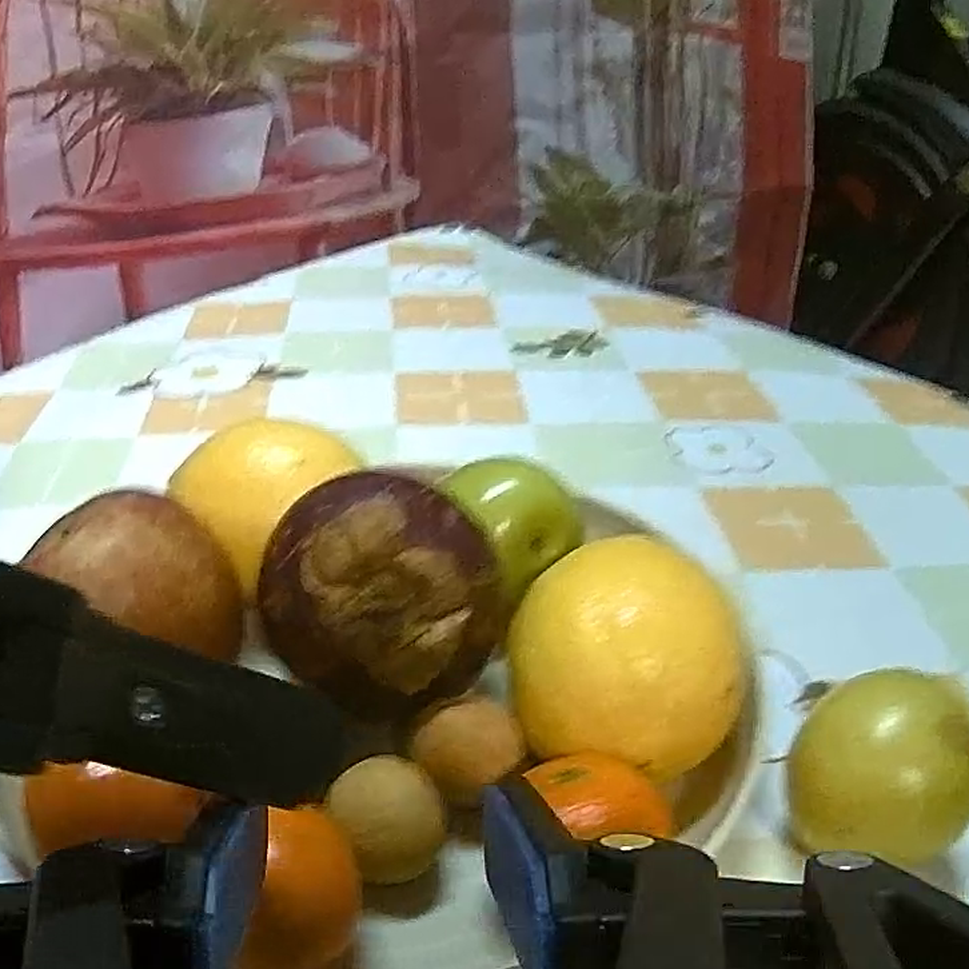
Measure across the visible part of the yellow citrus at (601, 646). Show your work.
Real size: about 5.3 cm
Edges: (511, 625), (745, 681)
Size in pixels = sqrt((745 - 511)^2 + (681 - 625)^2) = 241 px
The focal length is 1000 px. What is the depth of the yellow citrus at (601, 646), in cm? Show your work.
Distance = focal length * real size / size in pixels = 1000 * 5.3 / 241 = 22.0 cm
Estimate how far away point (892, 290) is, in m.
1.074
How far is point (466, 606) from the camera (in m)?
0.220
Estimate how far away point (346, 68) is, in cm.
88.5
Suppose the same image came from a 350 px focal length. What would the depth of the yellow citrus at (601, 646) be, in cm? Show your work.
Distance = focal length * real size / size in pixels = 350 * 5.3 / 241 = 7.7 cm
